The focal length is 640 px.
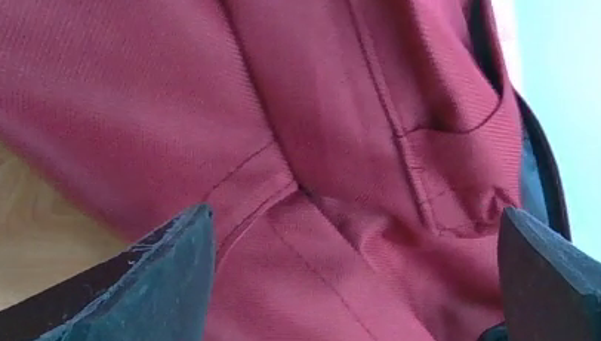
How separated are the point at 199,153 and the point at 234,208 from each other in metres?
0.02

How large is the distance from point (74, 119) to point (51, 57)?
1.7cm

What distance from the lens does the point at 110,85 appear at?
17.0 cm

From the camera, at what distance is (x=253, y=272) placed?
0.652 ft

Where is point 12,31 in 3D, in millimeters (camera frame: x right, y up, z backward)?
(-68, 33, -156)

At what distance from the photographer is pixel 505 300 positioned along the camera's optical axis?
5.39 inches

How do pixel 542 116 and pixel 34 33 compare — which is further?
pixel 542 116

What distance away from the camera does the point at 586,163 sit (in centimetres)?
76.4

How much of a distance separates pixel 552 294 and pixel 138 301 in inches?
2.60

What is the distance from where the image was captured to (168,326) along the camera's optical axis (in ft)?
0.38

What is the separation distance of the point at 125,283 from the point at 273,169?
0.324ft

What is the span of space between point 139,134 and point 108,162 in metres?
0.01

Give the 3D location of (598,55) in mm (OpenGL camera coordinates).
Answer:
(361, 139, -738)

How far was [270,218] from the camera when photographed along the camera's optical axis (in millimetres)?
196

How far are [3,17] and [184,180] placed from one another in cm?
6.1

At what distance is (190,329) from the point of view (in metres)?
0.13

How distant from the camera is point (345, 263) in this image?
7.92 inches

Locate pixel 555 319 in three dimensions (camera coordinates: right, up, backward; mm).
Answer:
(42, -24, -102)

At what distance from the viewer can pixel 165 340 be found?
112 mm
